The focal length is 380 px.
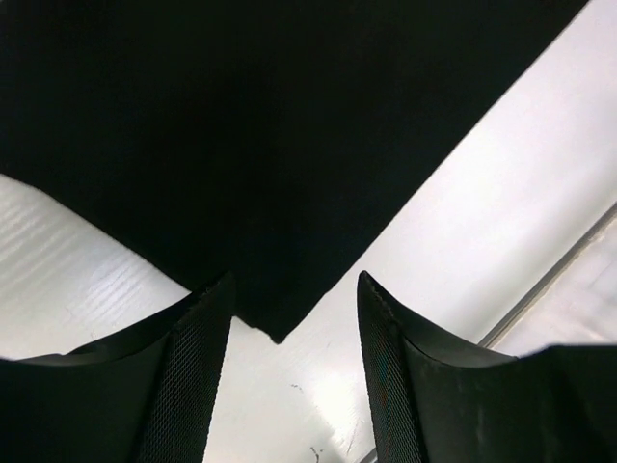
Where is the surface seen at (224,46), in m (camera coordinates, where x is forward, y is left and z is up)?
(0.144, 0.032, 0.072)

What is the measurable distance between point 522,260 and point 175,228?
0.33 m

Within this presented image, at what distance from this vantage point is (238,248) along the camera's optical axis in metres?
0.19

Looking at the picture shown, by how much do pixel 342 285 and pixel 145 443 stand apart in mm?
181

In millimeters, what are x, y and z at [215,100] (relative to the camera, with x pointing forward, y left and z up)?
(151, 37, 54)

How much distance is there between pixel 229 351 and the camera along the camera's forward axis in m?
0.22

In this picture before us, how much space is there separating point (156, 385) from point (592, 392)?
0.07 metres

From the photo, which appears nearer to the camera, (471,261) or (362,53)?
(362,53)

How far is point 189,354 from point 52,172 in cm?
9.1

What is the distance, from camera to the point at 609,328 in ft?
2.04

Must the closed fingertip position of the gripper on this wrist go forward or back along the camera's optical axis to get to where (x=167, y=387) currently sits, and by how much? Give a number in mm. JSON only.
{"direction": "back", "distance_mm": 67}

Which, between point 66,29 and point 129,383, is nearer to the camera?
point 129,383

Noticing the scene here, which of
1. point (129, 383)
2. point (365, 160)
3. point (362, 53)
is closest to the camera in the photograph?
point (129, 383)

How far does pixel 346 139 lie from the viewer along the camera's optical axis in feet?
0.62

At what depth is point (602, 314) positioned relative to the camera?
56.5cm

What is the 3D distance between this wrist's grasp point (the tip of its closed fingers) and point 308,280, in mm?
70

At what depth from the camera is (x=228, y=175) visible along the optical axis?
0.17 meters

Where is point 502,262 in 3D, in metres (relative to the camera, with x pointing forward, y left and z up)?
(0.344, -0.177, -0.025)

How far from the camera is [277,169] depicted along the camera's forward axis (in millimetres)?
177

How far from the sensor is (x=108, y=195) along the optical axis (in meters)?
0.15

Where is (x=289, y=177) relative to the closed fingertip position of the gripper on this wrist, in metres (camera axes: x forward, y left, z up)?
(0.033, 0.003, 0.044)

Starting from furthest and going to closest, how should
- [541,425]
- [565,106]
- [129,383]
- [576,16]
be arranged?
[565,106], [576,16], [129,383], [541,425]

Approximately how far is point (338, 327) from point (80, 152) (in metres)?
0.19

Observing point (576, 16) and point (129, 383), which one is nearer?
point (129, 383)

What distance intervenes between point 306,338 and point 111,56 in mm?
188

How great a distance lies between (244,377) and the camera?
0.23 metres

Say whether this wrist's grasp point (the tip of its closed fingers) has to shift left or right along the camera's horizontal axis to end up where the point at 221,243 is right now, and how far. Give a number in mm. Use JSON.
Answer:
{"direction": "left", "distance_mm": 35}
